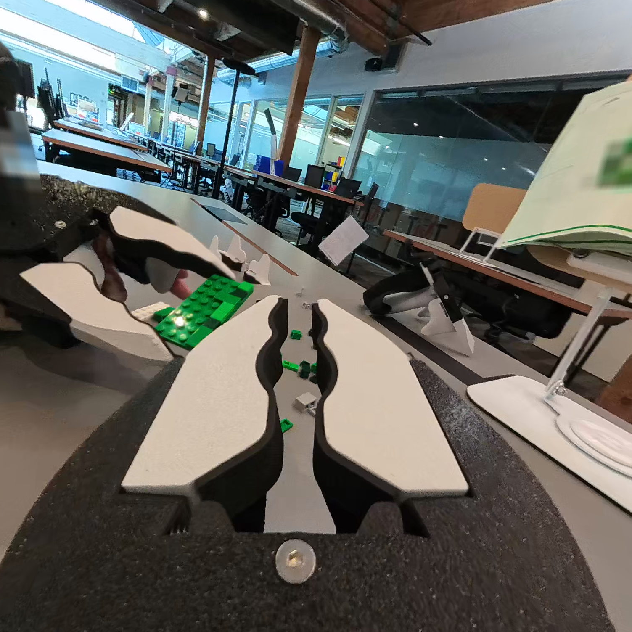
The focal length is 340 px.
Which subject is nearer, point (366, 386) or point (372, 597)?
point (372, 597)

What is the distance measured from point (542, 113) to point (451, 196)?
3.742ft

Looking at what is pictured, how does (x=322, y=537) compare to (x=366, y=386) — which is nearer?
(x=322, y=537)

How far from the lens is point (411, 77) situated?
4.92m

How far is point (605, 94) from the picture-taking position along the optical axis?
1.263ft

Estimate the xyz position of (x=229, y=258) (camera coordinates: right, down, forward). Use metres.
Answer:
(-0.171, -0.109, 0.654)

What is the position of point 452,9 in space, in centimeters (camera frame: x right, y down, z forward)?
(162.4, -368.7, 434.4)

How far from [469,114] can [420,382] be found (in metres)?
5.24

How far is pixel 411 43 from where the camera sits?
16.222ft

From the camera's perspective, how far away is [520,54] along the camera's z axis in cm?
377.6

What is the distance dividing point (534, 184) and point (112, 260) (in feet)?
1.42

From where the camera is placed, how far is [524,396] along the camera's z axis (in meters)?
0.40

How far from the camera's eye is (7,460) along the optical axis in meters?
0.15

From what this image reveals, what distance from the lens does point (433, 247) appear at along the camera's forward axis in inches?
75.60

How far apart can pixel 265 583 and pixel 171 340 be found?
0.16m

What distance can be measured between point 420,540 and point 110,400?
0.22 metres

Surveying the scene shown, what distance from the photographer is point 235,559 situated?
48mm

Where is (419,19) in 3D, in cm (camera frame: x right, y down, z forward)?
(134.4, -390.4, 472.7)

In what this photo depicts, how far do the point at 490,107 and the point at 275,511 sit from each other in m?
5.09

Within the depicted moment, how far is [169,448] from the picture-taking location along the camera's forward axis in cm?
6.7
